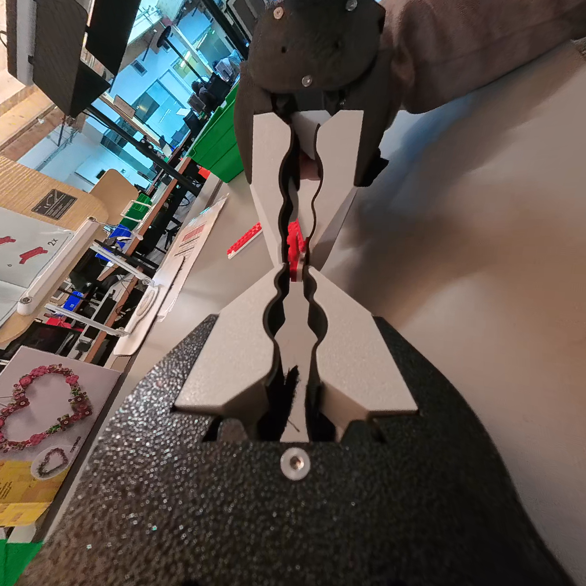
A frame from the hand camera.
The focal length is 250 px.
<question>Estimate how far from the lens the spot at pixel <32, 23> is. Tell me briefly.</question>
<answer>The spot at pixel <32, 23> sits about 0.433 metres away.</answer>
<question>Could you estimate how far the instruction booklet at <31, 253> is from the camera? Tell me briefly.</question>
<answer>That's 0.407 metres.</answer>
<question>How far is it from the instruction booklet at <31, 253> over to the long red plate at <244, 241>? Tell me briefly.</question>
<answer>approx 0.367 metres</answer>
